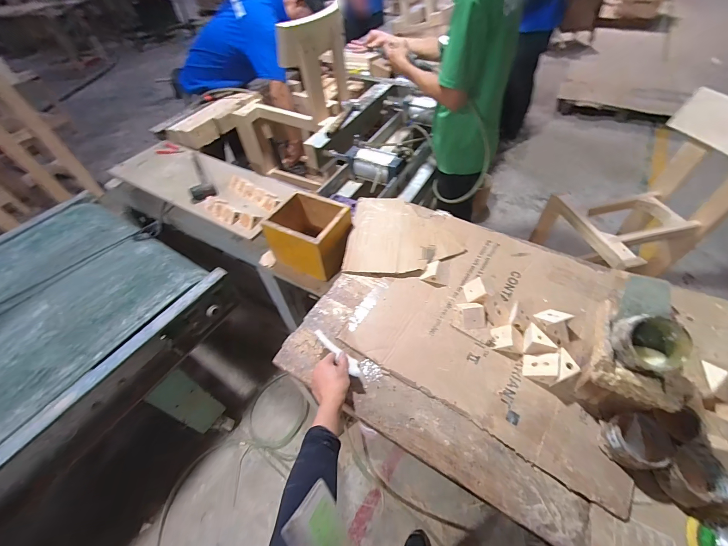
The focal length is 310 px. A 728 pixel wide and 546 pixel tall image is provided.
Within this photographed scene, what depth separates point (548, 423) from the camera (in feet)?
1.922

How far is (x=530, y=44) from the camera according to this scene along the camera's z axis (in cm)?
204.1

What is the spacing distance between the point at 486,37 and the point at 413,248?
23.33 inches

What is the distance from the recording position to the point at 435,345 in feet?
2.293

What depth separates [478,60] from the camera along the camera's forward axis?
0.864 metres

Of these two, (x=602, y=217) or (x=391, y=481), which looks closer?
(x=391, y=481)

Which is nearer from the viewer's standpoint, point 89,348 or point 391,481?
point 89,348

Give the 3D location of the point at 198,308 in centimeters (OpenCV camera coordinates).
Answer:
(-52.9, 11.4, 99.1)

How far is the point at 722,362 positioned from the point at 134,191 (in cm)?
189.0

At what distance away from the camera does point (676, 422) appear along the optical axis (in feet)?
1.732

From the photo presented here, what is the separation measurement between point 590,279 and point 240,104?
1.625 meters

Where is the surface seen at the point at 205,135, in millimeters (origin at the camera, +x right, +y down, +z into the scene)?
(-722, -625, 1416)

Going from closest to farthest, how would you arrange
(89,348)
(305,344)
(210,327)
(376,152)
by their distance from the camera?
1. (305,344)
2. (89,348)
3. (210,327)
4. (376,152)

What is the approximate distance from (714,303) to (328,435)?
910mm

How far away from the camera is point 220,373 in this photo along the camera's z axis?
4.849 ft

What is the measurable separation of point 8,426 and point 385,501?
1.129m

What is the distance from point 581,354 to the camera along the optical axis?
64.9 centimetres

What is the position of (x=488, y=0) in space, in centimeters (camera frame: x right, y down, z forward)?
(31.0, -67.7, 77.2)

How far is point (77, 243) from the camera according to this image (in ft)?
3.595

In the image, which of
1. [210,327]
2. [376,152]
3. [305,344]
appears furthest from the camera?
[376,152]

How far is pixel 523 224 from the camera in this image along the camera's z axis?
78.45 inches

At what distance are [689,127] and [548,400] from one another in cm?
133.2

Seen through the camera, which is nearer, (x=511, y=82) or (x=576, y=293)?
(x=576, y=293)
